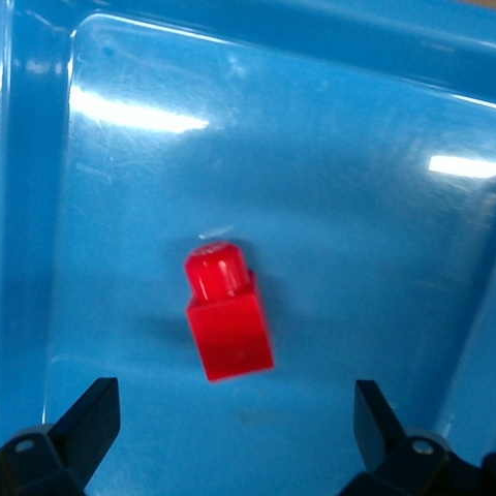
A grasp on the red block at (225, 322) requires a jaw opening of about 33 millimetres.
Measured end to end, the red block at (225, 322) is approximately 60 millimetres.
